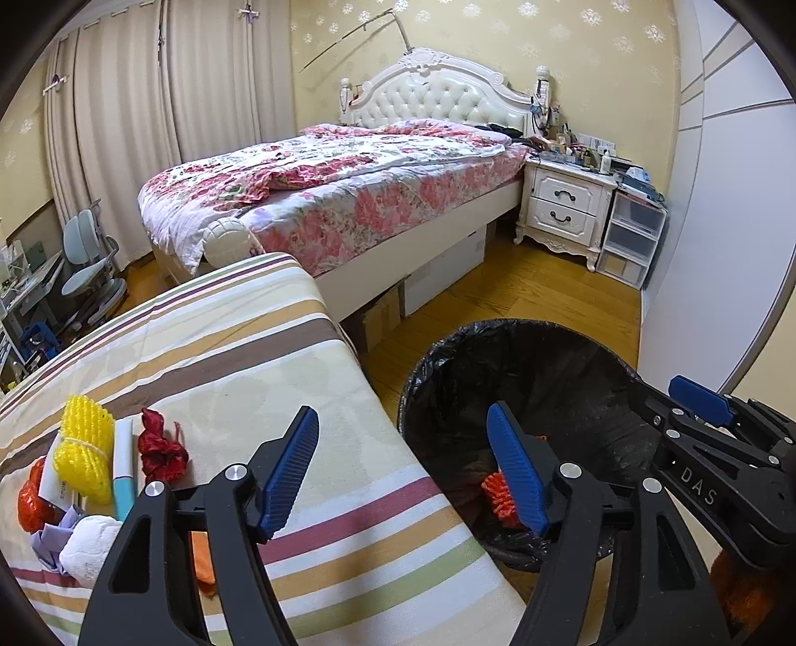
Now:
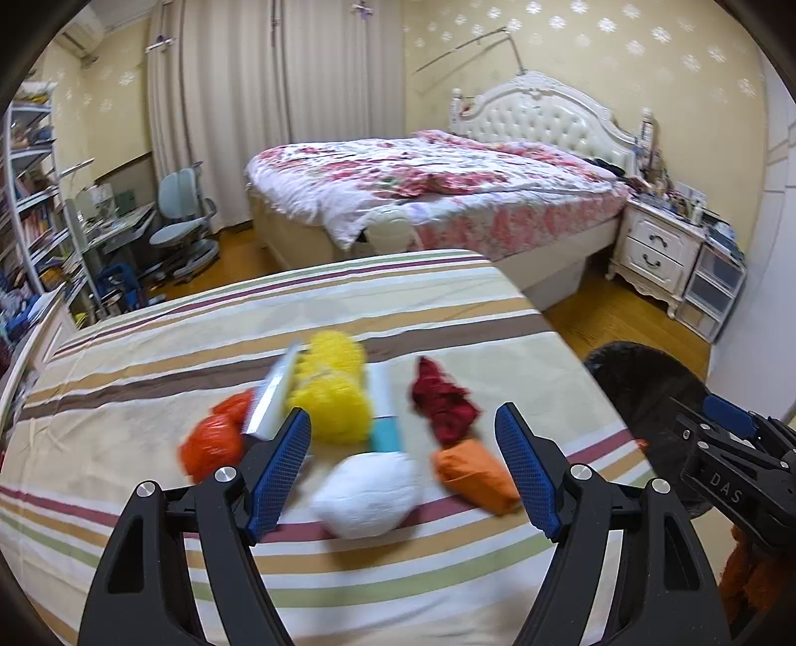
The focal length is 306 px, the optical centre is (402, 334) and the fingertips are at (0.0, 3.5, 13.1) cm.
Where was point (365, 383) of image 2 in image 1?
[113, 442]
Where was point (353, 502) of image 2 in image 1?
[75, 560]
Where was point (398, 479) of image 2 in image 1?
[99, 544]
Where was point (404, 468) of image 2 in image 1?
[104, 534]
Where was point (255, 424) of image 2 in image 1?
[42, 489]
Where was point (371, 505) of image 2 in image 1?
[86, 564]
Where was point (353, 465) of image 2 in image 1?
[77, 528]
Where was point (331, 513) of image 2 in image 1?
[67, 567]
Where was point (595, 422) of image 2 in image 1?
[360, 476]
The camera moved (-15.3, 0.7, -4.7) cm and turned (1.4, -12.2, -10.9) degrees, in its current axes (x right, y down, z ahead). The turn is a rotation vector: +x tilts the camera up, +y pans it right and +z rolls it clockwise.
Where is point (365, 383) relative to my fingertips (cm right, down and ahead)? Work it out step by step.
Same point in image 1: (113, 442)
Lens distortion: too large to triangulate
Depth by eye ≈ 20.6 cm
Right of the camera = (x − centre x) × depth / focal length = (365 − 402) × 20.6 / 306 = -2.5 cm
Down from the camera = (y − centre y) × depth / focal length = (383 − 334) × 20.6 / 306 = 3.3 cm
From the fingertips = (right, down, depth) − fingertips = (-2.5, 3.3, 20.6) − (0.0, 3.5, 13.1) = (-2.5, -0.2, 7.5) cm
Would the fingertips close on that exact spot? no
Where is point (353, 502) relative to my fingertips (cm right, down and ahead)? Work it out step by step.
Same point in image 1: (75, 560)
Lens distortion: too large to triangulate
Depth by eye ≈ 12.5 cm
Right of the camera ≈ -2.2 cm
Down from the camera ≈ 7.8 cm
From the fingertips = (right, down, depth) − fingertips = (-2.2, 7.8, 12.5) − (0.0, 3.5, 13.1) = (-2.2, 4.3, -0.6) cm
Would the fingertips close on that exact spot? no
